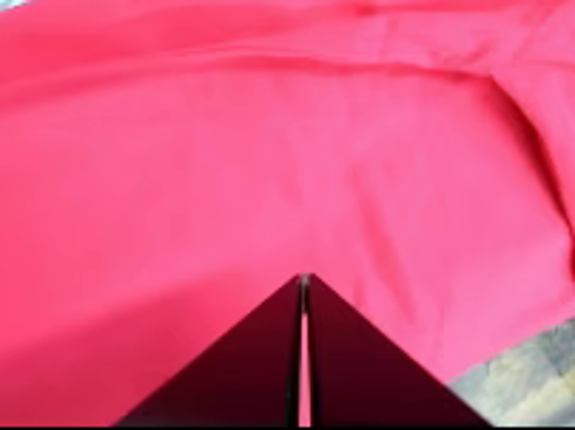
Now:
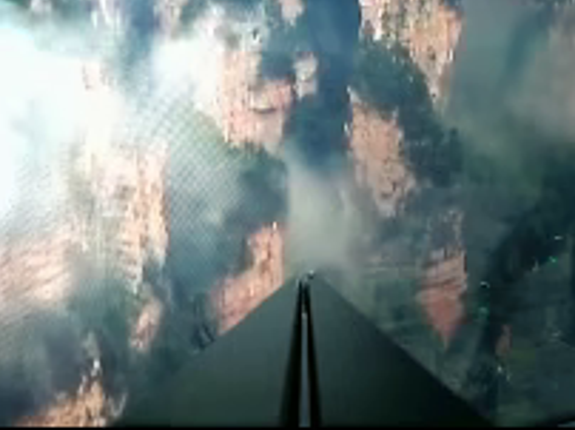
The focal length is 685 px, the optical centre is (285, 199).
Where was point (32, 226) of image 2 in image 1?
out of view
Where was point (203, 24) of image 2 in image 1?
out of view
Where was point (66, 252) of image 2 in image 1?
out of view
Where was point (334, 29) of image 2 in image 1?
out of view
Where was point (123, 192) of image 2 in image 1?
out of view
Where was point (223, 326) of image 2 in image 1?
out of view
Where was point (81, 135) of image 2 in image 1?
out of view
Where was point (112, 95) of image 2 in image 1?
out of view
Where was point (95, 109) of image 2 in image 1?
out of view
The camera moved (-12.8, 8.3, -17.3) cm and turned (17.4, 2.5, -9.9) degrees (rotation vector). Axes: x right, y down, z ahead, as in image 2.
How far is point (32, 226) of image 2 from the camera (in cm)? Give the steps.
In image 1: out of view, so can't triangulate
Depth ≈ 30.3 cm
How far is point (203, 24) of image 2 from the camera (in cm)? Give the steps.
In image 1: out of view, so can't triangulate
Depth ≈ 31.5 cm
